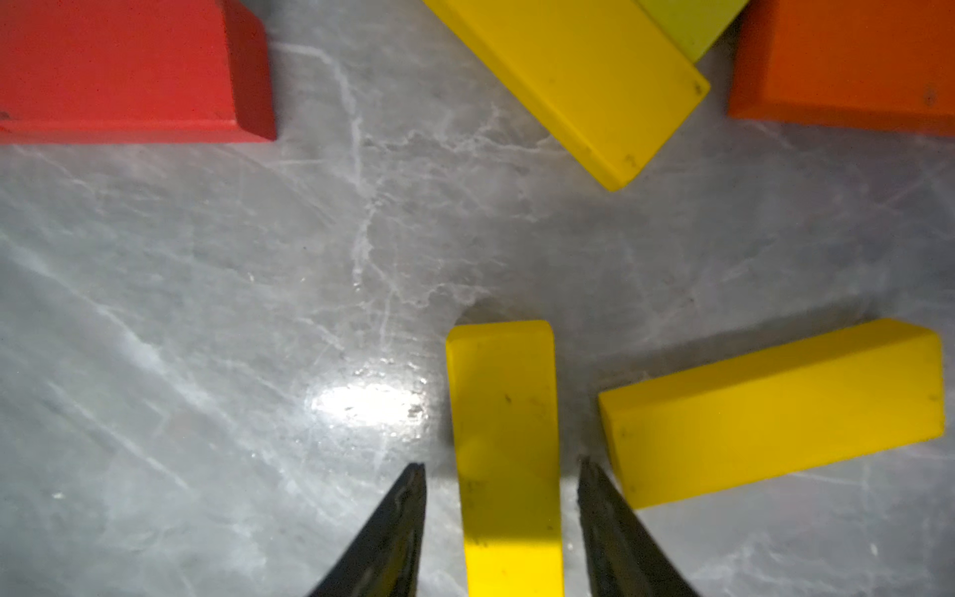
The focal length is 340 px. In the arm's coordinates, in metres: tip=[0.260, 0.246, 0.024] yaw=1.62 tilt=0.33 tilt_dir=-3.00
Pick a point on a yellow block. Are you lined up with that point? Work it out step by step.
Yellow block: pixel (503, 414)
Spot straight below the gripper: (489, 479)
Offset right in the image ≈ 0.004 m
Offset up in the image ≈ 0.019 m
Image right, in the arm's axes = (cos(yaw), sin(yaw)) = (cos(1.62), sin(1.62)) = (-0.049, 0.999)
Image up, in the arm's axes = (-sin(yaw), cos(yaw)) = (-0.999, -0.049)
Move = offset right * image right + offset up * image up = 0.004 * (-0.049, 0.999) + 0.019 * (-0.999, -0.049) = (-0.019, 0.003) m
Goal = tip + move = (0.260, 0.246) + (-0.019, 0.003) = (0.241, 0.249) m
Distance to move = sqrt((-0.019)^2 + 0.003^2) = 0.019 m
Lined up (within 0.02 m)? 0.019 < 0.02, so yes
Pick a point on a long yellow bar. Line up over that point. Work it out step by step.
Long yellow bar: pixel (578, 87)
Spot straight below the gripper: (489, 479)
Offset right in the image ≈ 0.021 m
Offset up in the image ≈ 0.097 m
Image right, in the arm's axes = (cos(yaw), sin(yaw)) = (cos(1.62), sin(1.62)) = (-0.049, 0.999)
Image up, in the arm's axes = (-sin(yaw), cos(yaw)) = (-0.999, -0.049)
Move = offset right * image right + offset up * image up = 0.021 * (-0.049, 0.999) + 0.097 * (-0.999, -0.049) = (-0.098, 0.016) m
Goal = tip + move = (0.260, 0.246) + (-0.098, 0.016) = (0.162, 0.262) m
Distance to move = sqrt((-0.098)^2 + 0.016^2) = 0.099 m
Lined up before moving (within 0.02 m)? 0.099 >= 0.02, so no
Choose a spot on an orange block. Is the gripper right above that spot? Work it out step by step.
Orange block: pixel (847, 61)
Spot straight below the gripper: (489, 479)
Offset right in the image ≈ 0.084 m
Offset up in the image ≈ 0.103 m
Image right, in the arm's axes = (cos(yaw), sin(yaw)) = (cos(1.62), sin(1.62)) = (-0.049, 0.999)
Image up, in the arm's axes = (-sin(yaw), cos(yaw)) = (-0.999, -0.049)
Move = offset right * image right + offset up * image up = 0.084 * (-0.049, 0.999) + 0.103 * (-0.999, -0.049) = (-0.107, 0.079) m
Goal = tip + move = (0.260, 0.246) + (-0.107, 0.079) = (0.153, 0.325) m
Distance to move = sqrt((-0.107)^2 + 0.079^2) = 0.133 m
Lined up (within 0.02 m)? 0.133 >= 0.02, so no
